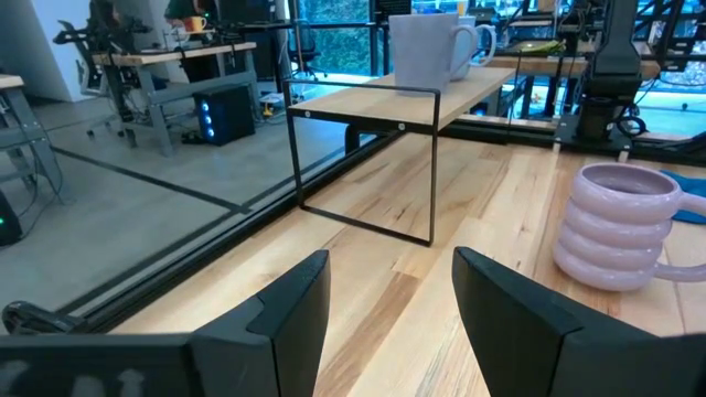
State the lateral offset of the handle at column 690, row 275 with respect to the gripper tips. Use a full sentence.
Relative to the jaws, the side-to-side position of the handle at column 690, row 275 is 29.6 cm right.

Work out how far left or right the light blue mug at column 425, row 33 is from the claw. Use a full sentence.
Compared with the fingertips, the light blue mug at column 425, row 33 sits off to the side by 7.1 cm right.

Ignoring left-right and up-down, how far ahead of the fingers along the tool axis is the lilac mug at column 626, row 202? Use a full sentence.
Along where the gripper points, the separation between its tips and the lilac mug at column 626, row 202 is 18.6 cm.

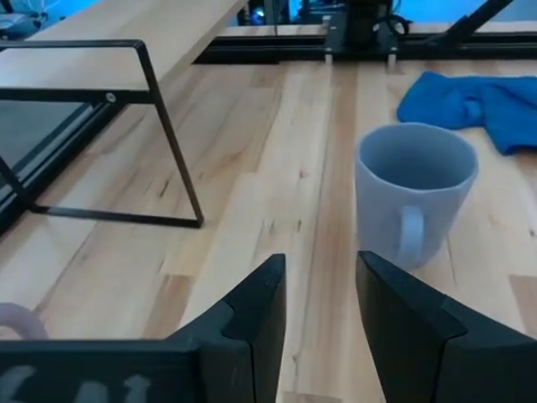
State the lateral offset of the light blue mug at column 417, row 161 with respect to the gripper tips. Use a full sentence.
Relative to the jaws, the side-to-side position of the light blue mug at column 417, row 161 is 10.3 cm right.

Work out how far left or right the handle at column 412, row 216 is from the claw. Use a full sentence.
Compared with the fingertips, the handle at column 412, row 216 sits off to the side by 7.4 cm right.

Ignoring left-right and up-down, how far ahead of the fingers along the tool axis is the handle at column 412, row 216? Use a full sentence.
Along where the gripper points, the separation between its tips and the handle at column 412, row 216 is 12.9 cm.

